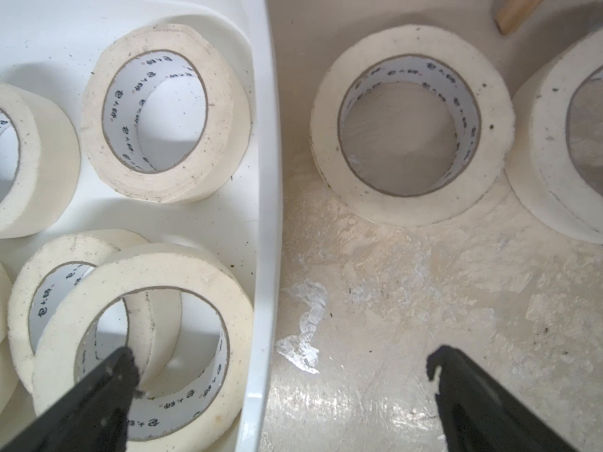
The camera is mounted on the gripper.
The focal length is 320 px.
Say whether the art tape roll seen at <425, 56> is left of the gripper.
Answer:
Nope.
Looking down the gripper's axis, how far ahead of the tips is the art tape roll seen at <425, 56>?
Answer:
Roughly 0.142 meters.
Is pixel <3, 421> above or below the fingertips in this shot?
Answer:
Below.
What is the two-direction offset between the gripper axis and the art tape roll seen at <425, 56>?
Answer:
0.081 meters to the right, 0.070 meters up.
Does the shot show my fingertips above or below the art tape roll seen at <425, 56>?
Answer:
Below.
